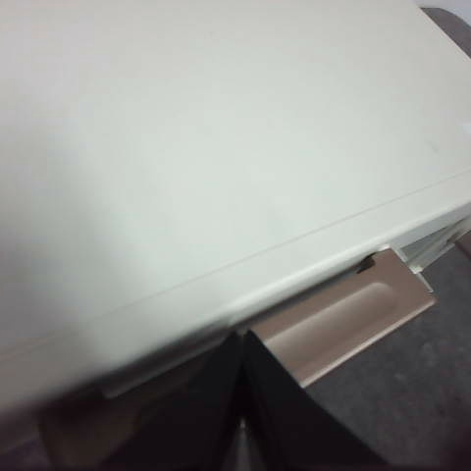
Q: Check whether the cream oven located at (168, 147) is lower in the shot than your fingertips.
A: No
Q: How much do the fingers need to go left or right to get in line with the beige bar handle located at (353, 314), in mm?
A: Right 37 mm
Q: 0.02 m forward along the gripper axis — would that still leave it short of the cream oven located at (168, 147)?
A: Yes
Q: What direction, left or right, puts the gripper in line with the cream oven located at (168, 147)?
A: Left
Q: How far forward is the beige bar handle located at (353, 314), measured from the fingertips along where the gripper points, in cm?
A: 3.0 cm
